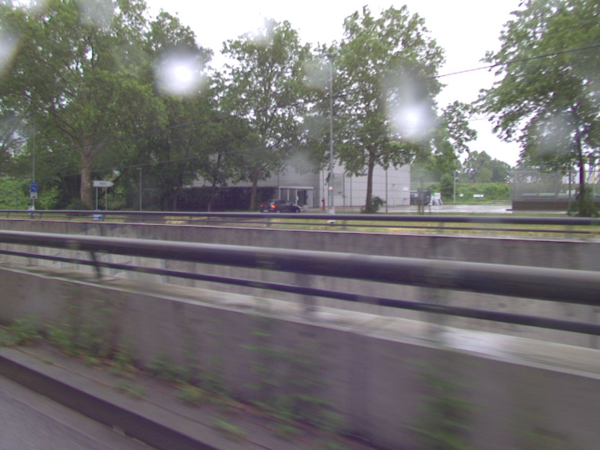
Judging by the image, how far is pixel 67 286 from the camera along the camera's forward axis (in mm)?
19818

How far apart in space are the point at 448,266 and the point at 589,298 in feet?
8.05

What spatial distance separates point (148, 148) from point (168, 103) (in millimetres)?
20901

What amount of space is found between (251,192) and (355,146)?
65.0 feet

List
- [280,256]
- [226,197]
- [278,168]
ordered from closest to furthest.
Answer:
1. [280,256]
2. [278,168]
3. [226,197]

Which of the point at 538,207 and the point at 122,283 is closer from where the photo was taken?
the point at 122,283

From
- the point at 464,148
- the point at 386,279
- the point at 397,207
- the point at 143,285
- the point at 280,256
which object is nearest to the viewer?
the point at 386,279

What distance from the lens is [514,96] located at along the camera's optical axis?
32748mm

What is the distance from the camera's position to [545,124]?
31287 millimetres

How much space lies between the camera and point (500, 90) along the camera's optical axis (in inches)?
1366

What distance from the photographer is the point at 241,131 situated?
5818cm

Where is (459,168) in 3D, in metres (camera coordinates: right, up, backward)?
(10.31, 3.57, -33.90)

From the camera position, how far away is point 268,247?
13526 millimetres

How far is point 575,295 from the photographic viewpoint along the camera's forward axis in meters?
9.30

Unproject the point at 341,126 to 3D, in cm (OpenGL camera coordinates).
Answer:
(348, 823, -4413)

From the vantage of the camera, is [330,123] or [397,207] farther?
[397,207]

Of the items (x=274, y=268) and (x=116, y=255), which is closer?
(x=274, y=268)

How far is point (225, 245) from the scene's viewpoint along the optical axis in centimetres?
1448

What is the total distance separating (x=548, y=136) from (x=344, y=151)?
14.0 metres

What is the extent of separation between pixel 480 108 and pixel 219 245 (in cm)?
2855

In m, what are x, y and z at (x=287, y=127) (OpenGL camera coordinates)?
(-1.35, 10.07, -54.40)

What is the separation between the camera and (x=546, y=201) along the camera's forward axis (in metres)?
46.7

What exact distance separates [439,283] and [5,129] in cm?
6163
